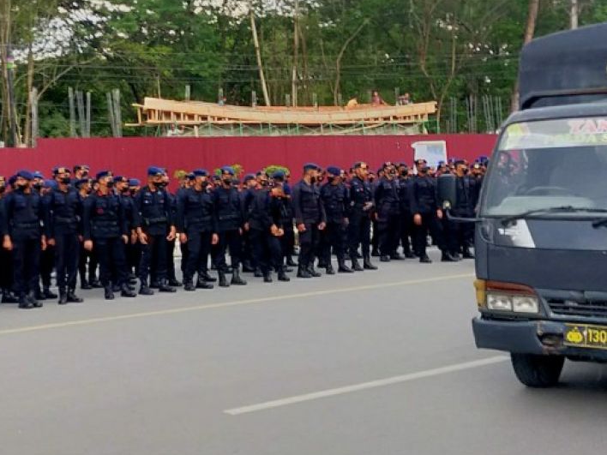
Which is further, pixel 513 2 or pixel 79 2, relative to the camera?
pixel 513 2

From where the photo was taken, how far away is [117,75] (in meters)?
41.8

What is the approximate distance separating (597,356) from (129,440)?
123 inches

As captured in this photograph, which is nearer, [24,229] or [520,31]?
[24,229]

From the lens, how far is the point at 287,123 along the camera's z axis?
3801cm

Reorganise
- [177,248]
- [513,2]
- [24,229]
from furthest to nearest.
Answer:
[513,2] → [177,248] → [24,229]

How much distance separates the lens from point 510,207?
7224 mm

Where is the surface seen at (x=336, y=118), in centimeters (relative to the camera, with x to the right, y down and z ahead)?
(128, -427, 3855)

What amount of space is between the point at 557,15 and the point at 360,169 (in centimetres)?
3336

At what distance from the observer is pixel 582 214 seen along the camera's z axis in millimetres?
6855

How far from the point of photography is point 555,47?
8.33 meters

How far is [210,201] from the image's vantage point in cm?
1561

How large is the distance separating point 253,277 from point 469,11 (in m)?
34.5

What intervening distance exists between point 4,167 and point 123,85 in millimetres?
18189

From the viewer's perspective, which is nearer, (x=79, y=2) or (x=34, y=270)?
(x=34, y=270)

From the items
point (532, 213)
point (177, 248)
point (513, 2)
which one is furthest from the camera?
point (513, 2)

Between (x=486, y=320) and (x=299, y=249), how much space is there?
9.56m

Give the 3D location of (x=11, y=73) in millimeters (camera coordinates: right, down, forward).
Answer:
(-9780, -5182, 32099)

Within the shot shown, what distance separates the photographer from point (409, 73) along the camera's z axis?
5050 cm

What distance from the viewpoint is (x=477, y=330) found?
721cm

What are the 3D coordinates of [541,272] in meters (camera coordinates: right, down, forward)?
(1.62, 0.30, 6.86)

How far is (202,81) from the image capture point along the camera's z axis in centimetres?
4442

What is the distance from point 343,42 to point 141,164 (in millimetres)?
21964
